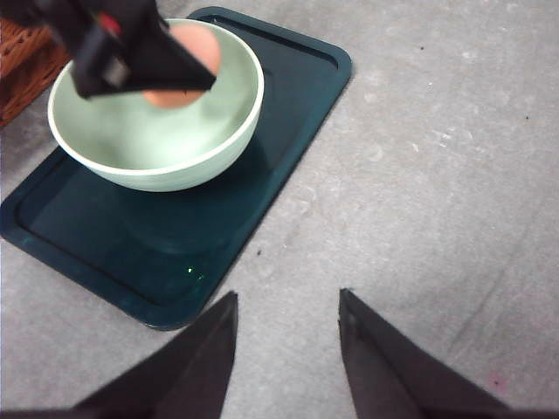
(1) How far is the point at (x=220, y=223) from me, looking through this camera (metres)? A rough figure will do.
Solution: The camera is 0.27 metres from the point at (x=220, y=223).
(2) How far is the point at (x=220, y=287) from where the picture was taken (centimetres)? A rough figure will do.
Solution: Depth: 25 centimetres.
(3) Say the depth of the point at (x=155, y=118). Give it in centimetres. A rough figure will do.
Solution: Somewhere near 29 centimetres.
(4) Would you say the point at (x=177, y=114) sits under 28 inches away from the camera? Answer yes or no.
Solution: yes
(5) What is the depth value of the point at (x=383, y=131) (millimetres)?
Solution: 308 millimetres or so.
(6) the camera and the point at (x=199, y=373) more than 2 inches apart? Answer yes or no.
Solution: yes
